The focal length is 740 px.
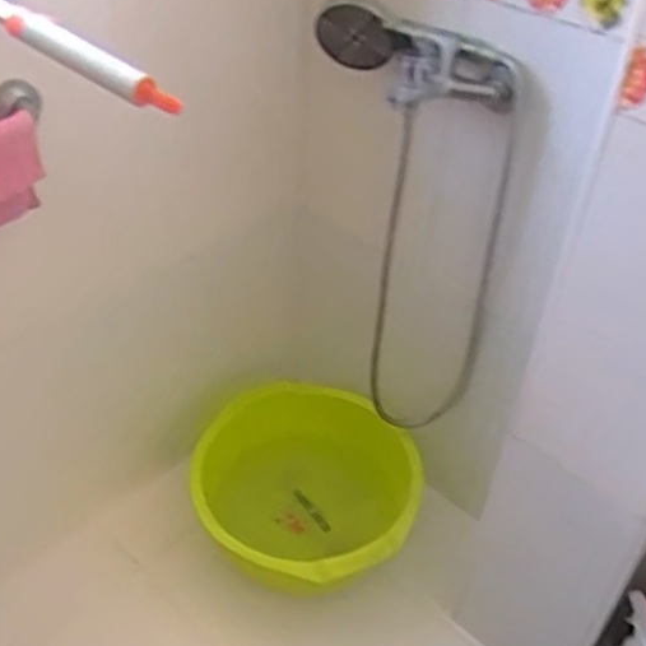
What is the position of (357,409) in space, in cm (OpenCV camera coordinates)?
(6.7, 16.8, 142.8)

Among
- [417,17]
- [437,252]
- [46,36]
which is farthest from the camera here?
[437,252]

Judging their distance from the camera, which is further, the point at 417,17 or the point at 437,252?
the point at 437,252

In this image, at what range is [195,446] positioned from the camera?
149.3 cm

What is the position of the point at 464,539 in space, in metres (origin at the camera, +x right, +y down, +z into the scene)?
(0.275, 0.422, 1.431)

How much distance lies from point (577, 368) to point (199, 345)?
74.5 centimetres

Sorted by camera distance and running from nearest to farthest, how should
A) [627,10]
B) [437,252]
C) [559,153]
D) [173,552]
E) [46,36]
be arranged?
[46,36] → [627,10] → [559,153] → [437,252] → [173,552]

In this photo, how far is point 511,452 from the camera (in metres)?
1.351

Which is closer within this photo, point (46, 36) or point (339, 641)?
point (46, 36)

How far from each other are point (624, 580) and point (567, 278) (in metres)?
0.538

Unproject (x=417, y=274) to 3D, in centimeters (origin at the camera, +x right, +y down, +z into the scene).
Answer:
(16.2, -8.3, 127.1)

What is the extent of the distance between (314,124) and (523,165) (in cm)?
39.8

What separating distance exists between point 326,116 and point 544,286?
45.3 cm

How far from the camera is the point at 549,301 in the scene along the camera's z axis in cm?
114.8

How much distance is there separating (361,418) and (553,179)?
2.042 feet

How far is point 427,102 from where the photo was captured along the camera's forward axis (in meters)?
1.045

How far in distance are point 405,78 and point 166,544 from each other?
0.943 metres

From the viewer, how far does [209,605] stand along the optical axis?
1323 mm

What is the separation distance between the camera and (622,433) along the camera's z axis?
3.889 ft

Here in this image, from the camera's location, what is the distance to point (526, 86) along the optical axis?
961 mm

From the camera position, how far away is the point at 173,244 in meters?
1.480

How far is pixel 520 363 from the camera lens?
4.133ft

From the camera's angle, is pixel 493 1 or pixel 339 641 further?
pixel 339 641
